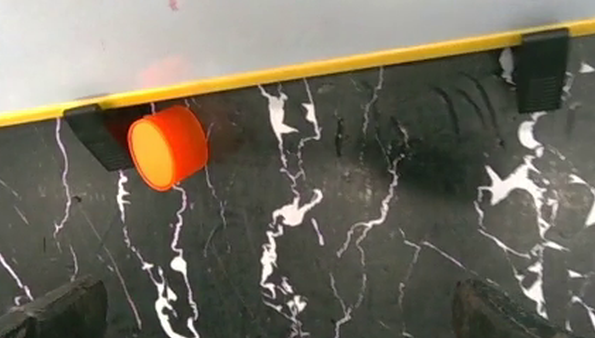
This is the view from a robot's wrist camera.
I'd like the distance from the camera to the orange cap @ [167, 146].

0.216 m

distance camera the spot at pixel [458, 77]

0.217 m

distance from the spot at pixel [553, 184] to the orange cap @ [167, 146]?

0.138 m

